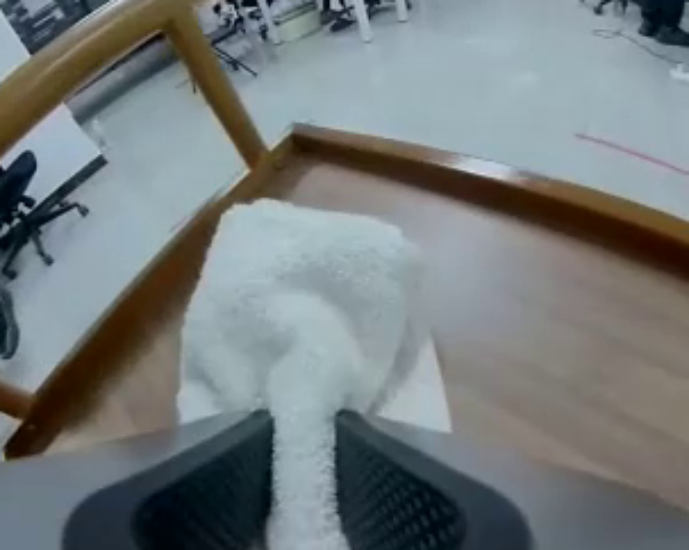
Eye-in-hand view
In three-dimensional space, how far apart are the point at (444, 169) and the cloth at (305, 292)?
10.9 cm.
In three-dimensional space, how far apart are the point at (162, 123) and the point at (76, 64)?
278.2 cm.
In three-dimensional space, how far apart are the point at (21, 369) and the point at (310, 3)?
349.1 cm.
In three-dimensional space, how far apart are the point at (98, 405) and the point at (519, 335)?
21.1 cm.
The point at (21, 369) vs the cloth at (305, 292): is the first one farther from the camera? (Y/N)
Y.
